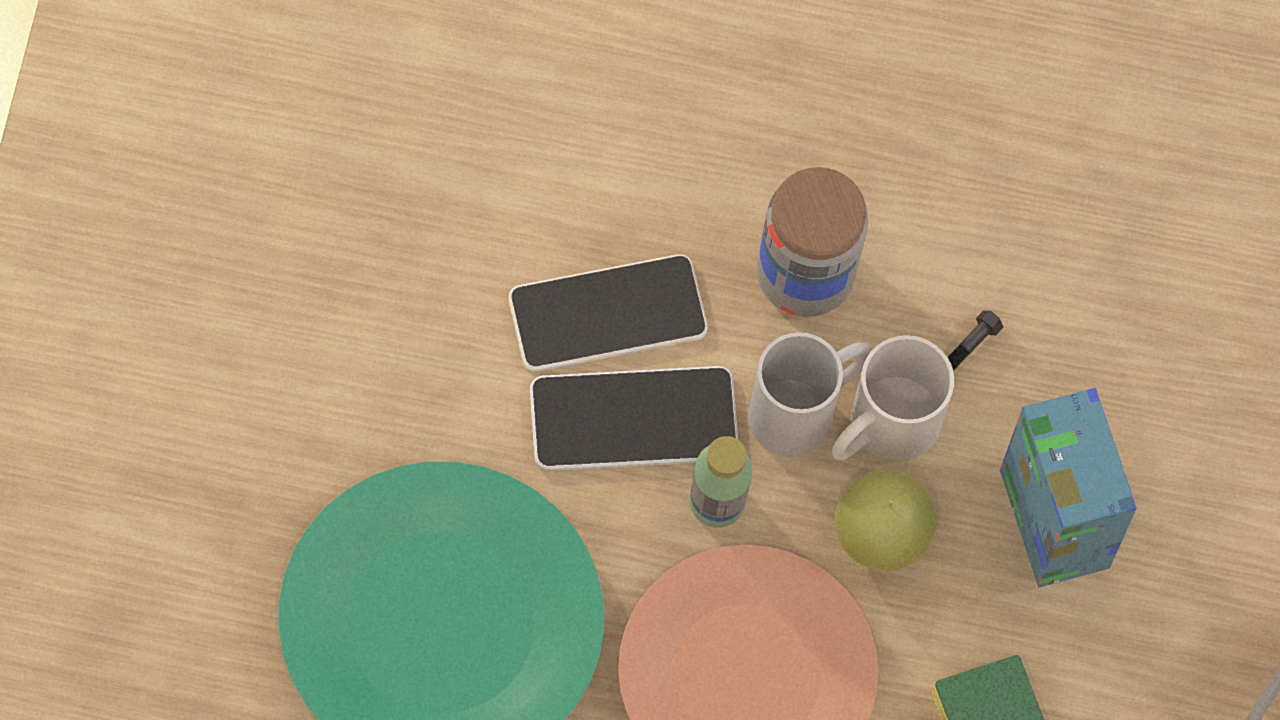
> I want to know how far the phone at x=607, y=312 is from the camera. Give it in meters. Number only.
4.23
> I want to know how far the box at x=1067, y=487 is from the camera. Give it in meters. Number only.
4.04
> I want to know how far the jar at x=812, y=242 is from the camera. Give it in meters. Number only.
4.12
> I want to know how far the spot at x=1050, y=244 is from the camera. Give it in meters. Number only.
4.28
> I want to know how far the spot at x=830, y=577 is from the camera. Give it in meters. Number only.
4.16
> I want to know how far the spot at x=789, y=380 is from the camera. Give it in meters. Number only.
4.22
